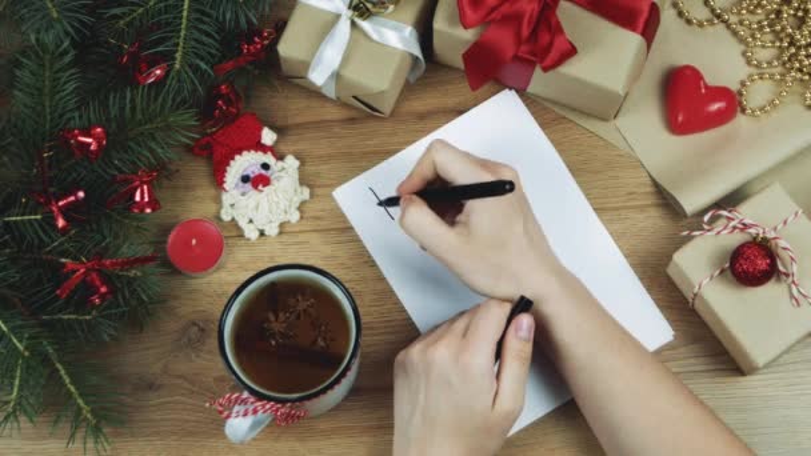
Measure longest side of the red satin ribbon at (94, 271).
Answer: 7.5 cm.
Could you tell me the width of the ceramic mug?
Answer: 9.7 cm.
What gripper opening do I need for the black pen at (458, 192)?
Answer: 1.0 cm.
